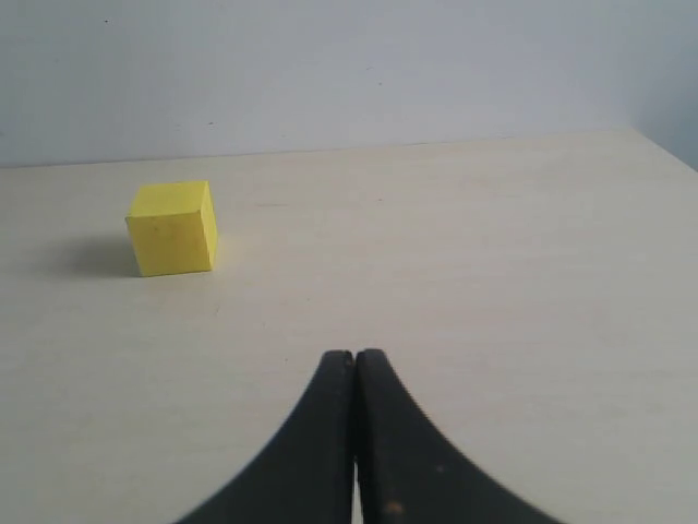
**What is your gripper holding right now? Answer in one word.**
Nothing

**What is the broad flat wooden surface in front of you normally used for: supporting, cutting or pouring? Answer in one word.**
Supporting

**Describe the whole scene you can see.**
A yellow cube sits toward the left on a pale wooden surface, with its shadow falling to the left. A plain light-coloured wall runs along the back. The dark fingers of your gripper reach in from the bottom of the view, and the rest of the surface is clear.

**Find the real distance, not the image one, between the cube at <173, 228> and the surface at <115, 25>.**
They're about 285 mm apart.

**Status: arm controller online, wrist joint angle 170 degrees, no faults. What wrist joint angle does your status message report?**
The reported wrist joint angle is 170 degrees.

